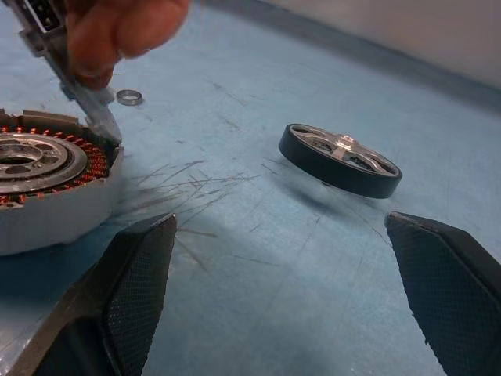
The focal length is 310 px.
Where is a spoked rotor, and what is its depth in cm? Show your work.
Pixel: (340, 158)
Endpoints: (283, 132), (394, 188)
Size in the image = sqrt((394 - 283)**2 + (188 - 132)**2) = 124 px
True size ~ 7.9 cm
Distance from the camera = focal length * true size / size in the image = 310 * 7.9 / 124 = 19.8 cm
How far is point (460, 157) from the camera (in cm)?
31.0
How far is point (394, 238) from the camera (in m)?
0.097
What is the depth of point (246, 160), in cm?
22.5
